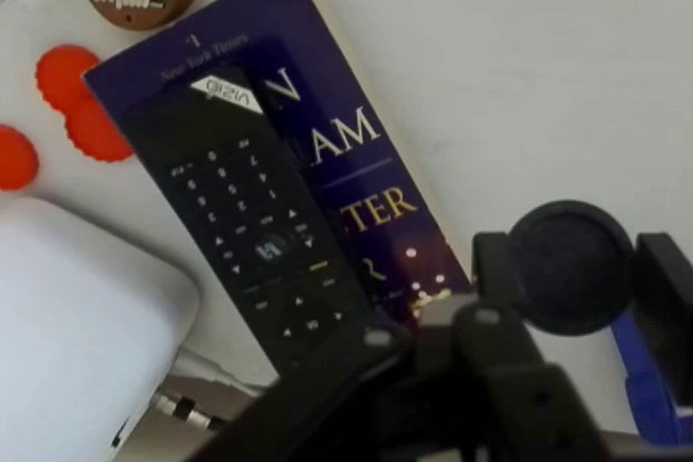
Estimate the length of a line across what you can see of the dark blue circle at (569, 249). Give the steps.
Physical span ~ 3.1 cm
Endpoints: (569, 200), (569, 336)
Apparent span = 336 - 200 = 136 px
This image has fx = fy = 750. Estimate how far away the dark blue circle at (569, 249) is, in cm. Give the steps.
Distance = focal length * physical span / apparent span = 750 * 3.1 / 136 = 17.1 cm
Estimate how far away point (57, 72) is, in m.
0.326
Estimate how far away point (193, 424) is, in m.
0.376
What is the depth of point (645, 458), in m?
0.094
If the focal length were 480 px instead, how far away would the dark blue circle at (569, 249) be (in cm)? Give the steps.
Distance = focal length * physical span / apparent span = 480 * 3.1 / 136 = 10.9 cm
